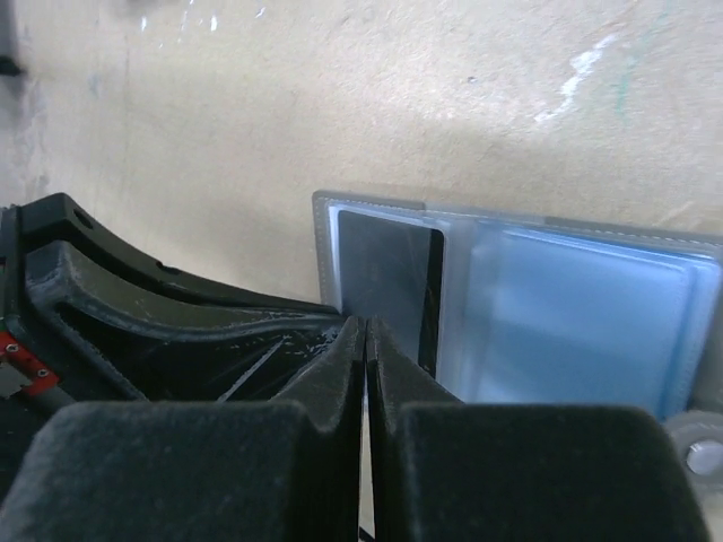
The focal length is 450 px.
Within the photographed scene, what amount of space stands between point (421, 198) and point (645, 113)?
7.8 centimetres

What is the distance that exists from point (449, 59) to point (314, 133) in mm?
71

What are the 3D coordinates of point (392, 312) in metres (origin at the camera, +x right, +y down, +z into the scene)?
(0.010, 0.015, 0.193)

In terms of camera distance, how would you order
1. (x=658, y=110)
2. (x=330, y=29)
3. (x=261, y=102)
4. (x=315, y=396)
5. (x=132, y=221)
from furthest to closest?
(x=132, y=221)
(x=261, y=102)
(x=330, y=29)
(x=658, y=110)
(x=315, y=396)

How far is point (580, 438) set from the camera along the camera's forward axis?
32mm

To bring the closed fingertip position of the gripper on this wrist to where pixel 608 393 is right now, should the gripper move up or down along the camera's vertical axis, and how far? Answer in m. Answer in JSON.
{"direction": "down", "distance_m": 0.023}

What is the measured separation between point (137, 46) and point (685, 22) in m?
0.291

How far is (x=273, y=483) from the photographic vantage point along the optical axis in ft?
0.102

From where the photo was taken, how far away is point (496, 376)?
17.1 cm

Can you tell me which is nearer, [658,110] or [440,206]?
[658,110]

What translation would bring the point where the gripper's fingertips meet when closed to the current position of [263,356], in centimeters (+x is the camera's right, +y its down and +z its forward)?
(-4.0, 1.5, 2.2)

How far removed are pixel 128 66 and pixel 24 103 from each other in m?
0.205

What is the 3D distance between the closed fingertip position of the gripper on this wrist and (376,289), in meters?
0.047

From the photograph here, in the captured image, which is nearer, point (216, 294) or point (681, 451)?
point (681, 451)

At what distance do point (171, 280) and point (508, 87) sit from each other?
134mm

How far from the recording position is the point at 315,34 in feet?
0.627

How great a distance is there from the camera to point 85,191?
1.205 feet

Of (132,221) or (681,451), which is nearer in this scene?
(681,451)

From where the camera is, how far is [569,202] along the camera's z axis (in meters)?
0.143

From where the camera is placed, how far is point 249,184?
0.780 feet

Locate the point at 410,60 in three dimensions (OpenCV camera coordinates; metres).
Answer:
(0.016, -0.082, 0.167)

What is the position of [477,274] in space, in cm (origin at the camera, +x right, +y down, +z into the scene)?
(4.1, -0.1, 16.7)

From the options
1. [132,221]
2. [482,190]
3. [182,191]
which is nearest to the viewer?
[482,190]

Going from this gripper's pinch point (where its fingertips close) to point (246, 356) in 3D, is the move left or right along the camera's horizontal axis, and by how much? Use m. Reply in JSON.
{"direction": "left", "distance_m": 0.045}

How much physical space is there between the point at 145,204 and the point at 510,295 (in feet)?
0.863

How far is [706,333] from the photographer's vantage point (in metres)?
0.127

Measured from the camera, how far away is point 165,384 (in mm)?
147
